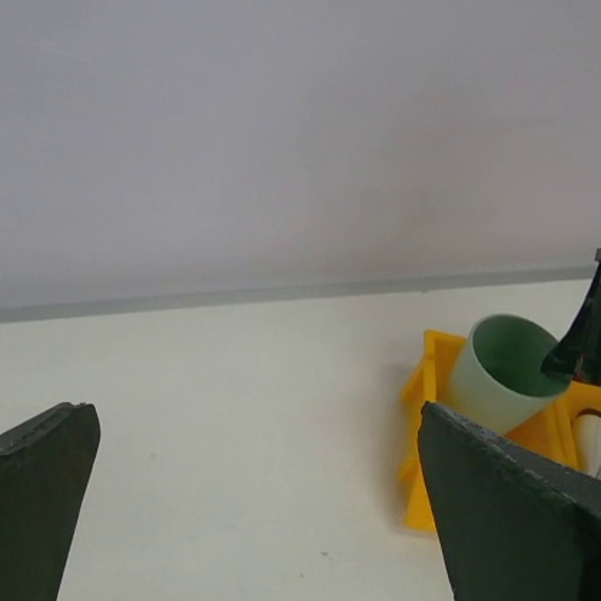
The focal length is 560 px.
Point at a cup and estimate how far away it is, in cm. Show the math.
Location: (498, 387)
Edge pixels: (461, 350), (554, 397)
Size in pixels = sqrt((554 - 461)^2 + (397 - 350)^2) = 104 px
Real size: about 8.4 cm
Depth = focal length * real size / size in pixels = 560 * 8.4 / 104 = 45.2 cm
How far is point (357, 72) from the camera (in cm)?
48.7
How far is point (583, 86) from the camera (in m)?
0.544
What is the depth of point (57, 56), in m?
0.428
